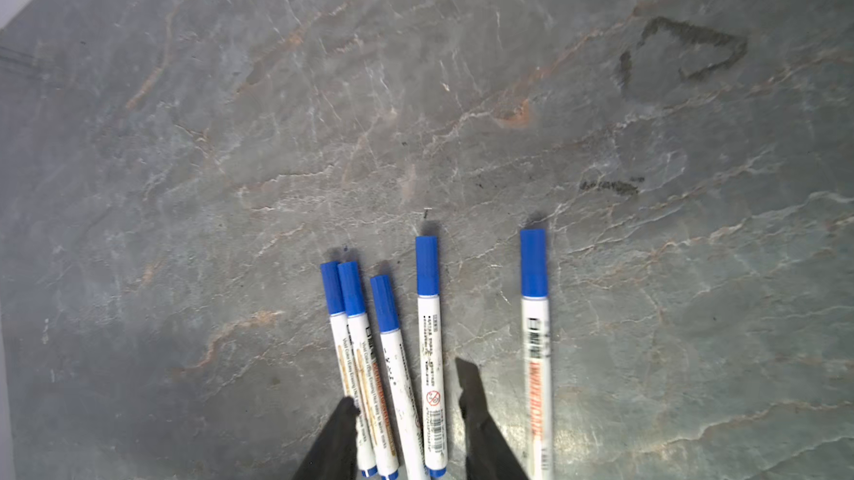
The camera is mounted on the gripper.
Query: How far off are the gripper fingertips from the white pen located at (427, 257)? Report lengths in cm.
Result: 11.0 cm.
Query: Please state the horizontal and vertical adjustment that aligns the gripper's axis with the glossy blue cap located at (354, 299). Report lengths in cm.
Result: Left by 3.6 cm, down by 5.1 cm.
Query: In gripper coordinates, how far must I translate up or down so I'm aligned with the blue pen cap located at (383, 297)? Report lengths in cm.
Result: Down by 4.3 cm.
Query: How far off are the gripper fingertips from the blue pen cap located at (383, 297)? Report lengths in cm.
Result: 11.7 cm.
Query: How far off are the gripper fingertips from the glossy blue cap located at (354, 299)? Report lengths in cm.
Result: 13.1 cm.
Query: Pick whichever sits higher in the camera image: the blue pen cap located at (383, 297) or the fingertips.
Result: The blue pen cap located at (383, 297).
